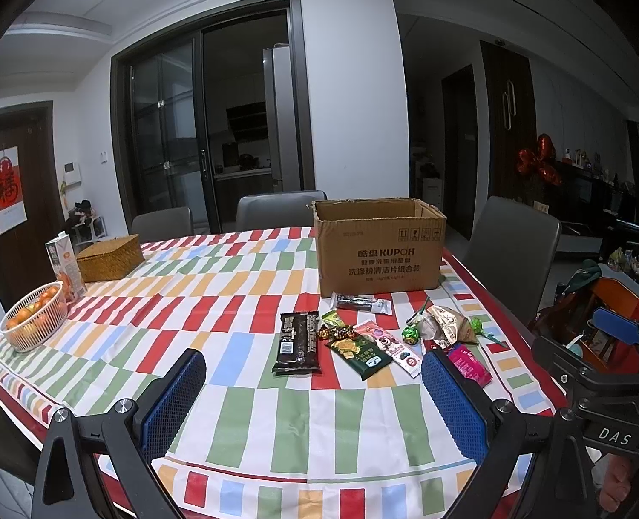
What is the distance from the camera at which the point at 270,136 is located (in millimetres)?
1700

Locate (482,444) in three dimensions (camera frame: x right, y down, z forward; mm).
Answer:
(48, 52, 50)

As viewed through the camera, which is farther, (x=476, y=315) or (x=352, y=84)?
(x=352, y=84)

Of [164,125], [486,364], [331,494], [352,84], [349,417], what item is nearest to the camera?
[331,494]

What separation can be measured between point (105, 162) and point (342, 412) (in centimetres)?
236.9

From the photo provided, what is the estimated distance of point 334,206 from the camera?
1.802 feet

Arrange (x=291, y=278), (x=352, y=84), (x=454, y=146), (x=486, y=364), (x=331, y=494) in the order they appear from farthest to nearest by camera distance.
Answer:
(x=454, y=146)
(x=352, y=84)
(x=291, y=278)
(x=486, y=364)
(x=331, y=494)

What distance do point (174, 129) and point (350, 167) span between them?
1304 mm

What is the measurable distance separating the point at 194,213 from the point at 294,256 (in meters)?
1.476

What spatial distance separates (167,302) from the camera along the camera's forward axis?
0.490 meters

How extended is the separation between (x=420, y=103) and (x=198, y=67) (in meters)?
3.362

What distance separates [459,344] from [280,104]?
5.803 feet

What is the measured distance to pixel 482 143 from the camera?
216.1cm

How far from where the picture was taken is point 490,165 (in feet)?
6.829

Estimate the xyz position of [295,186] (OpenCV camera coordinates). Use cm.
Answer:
(-15.7, -49.2, 171.6)

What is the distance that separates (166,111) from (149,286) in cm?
163.1

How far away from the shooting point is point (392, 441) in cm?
21.3

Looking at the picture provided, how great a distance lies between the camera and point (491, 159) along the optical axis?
2.049m

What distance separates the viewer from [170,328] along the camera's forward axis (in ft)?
1.340

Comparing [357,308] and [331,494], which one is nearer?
[331,494]

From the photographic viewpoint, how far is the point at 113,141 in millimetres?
1433

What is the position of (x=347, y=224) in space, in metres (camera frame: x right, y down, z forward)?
(0.045, -0.056, 0.417)
